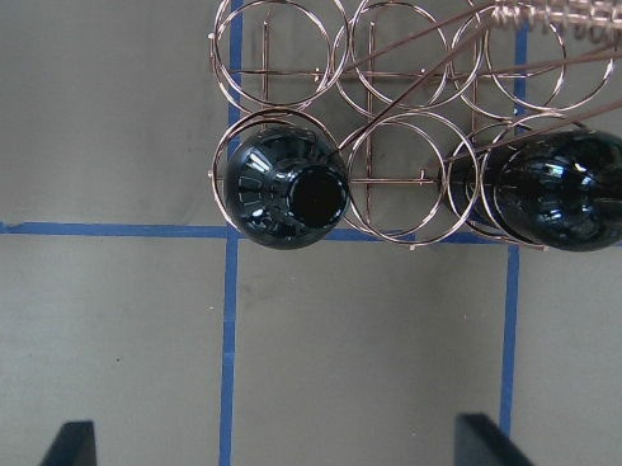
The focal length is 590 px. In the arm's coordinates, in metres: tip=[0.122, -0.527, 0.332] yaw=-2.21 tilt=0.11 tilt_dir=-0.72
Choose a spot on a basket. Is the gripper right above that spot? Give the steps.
Basket: at (403, 74)
Going straight down, the gripper lands at: (240, 288)
Error right in the picture: about 0.137 m
Error up in the picture: about 0.176 m
Picture right, in the arm's axes = (cos(yaw), sin(yaw)) = (cos(-2.21), sin(-2.21)) = (-0.597, -0.803)
Picture up, in the arm's axes = (-sin(yaw), cos(yaw)) = (0.803, -0.597)
Move = error right * picture right + error up * picture up = 0.137 * (-0.597, -0.803) + 0.176 * (0.803, -0.597) = (0.060, -0.215) m
New position = tip + move = (0.122, -0.527) + (0.060, -0.215) = (0.182, -0.742) m
Length of the move = sqrt(0.060^2 + (-0.215)^2) = 0.223 m
Lined up (within 0.02 m)? 0.223 >= 0.02, so no
